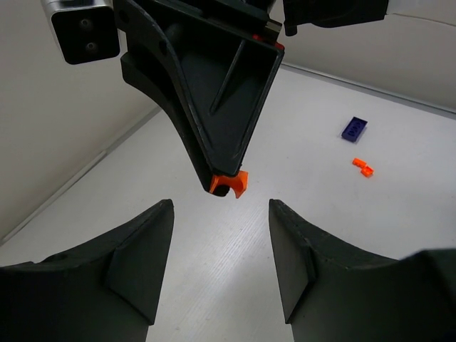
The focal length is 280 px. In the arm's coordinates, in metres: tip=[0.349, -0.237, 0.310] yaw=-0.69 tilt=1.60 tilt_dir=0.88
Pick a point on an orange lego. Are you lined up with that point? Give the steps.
Orange lego: pixel (229, 183)
Going straight down, the gripper lands at: (219, 205)
Error right in the picture ≈ 0.007 m
Error up in the picture ≈ 0.003 m
Picture right, in the arm's axes = (cos(yaw), sin(yaw)) = (cos(-0.69), sin(-0.69)) = (0.771, -0.637)
Picture up, in the arm's axes = (-sin(yaw), cos(yaw)) = (0.637, 0.771)
Move = error right × picture right + error up × picture up = 0.007 × (0.771, -0.637) + 0.003 × (0.637, 0.771) = (0.007, -0.002) m
Target = tip + move = (0.349, -0.237) + (0.007, -0.002) = (0.356, -0.239) m
Distance to move = √(0.007² + (-0.002)²) = 0.007 m
Lined up (within 0.02 m)? 0.007 < 0.02, so yes
